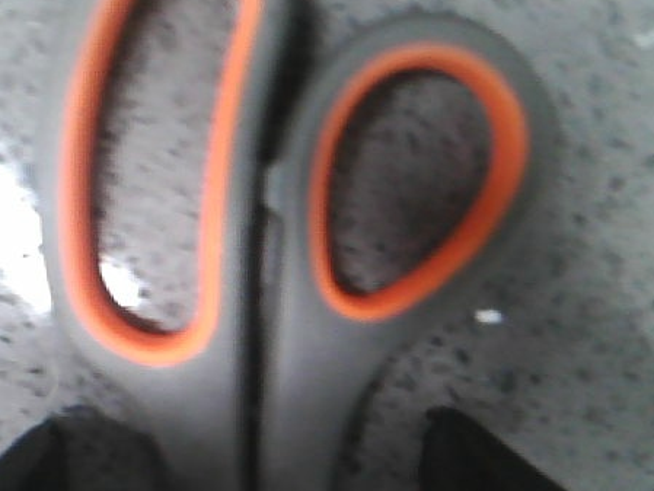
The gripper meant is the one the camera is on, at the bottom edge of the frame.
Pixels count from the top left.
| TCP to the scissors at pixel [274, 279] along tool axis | 1.2 cm |
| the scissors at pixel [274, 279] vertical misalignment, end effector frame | 2.9 cm up |
